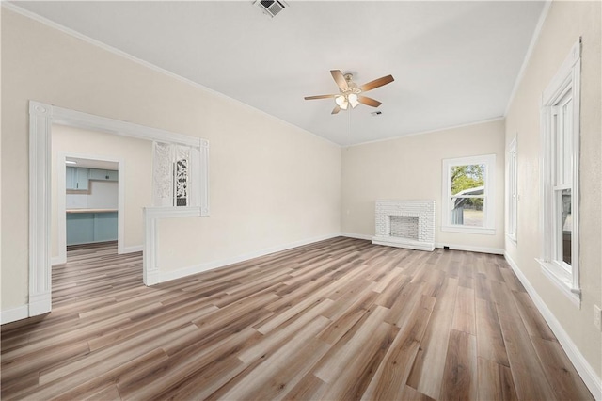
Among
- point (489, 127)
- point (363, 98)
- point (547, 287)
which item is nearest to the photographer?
point (547, 287)

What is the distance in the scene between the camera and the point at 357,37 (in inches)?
91.7

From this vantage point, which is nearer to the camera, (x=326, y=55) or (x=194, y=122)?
(x=326, y=55)

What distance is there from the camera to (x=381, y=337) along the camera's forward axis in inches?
71.4

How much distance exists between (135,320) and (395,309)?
2.55 m

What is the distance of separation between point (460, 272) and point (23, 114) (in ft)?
18.7

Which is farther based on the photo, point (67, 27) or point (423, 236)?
point (423, 236)

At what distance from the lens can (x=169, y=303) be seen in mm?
2420

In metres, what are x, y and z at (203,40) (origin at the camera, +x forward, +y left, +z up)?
(2.42, 1.07, 1.76)

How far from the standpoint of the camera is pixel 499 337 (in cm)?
182

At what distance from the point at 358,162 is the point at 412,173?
1530 millimetres

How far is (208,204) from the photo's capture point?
352 centimetres

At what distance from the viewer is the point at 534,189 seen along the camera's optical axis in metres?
2.41

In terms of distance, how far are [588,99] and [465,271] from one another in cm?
290

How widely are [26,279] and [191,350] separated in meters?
1.92

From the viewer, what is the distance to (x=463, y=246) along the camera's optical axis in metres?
4.95

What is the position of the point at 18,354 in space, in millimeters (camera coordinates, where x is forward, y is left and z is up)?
(1601, 2056, -1118)

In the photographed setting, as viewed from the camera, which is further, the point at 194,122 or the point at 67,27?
the point at 194,122

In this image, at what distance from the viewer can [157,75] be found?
9.76 ft

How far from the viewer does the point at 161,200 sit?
10.2 ft

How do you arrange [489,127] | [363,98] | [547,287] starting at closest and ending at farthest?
1. [547,287]
2. [363,98]
3. [489,127]

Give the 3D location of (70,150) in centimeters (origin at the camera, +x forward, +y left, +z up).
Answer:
(430, 451, 98)

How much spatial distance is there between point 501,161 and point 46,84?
7.11 m
